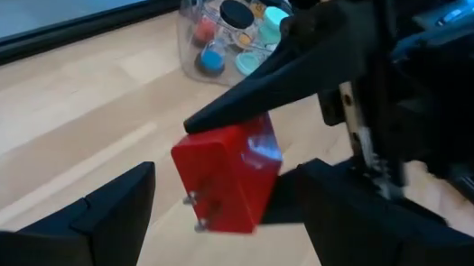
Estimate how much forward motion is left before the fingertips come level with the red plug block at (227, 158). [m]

Approx. 0.008 meters.

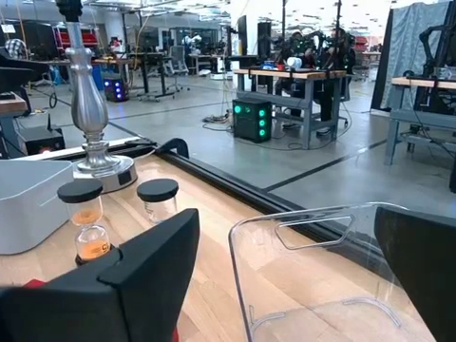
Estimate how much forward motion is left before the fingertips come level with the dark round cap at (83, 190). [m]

Approx. 0.218 meters.

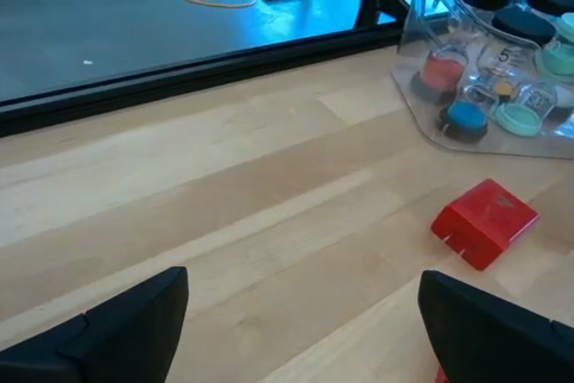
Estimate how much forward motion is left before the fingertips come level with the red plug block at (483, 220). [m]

Approx. 0.146 meters.

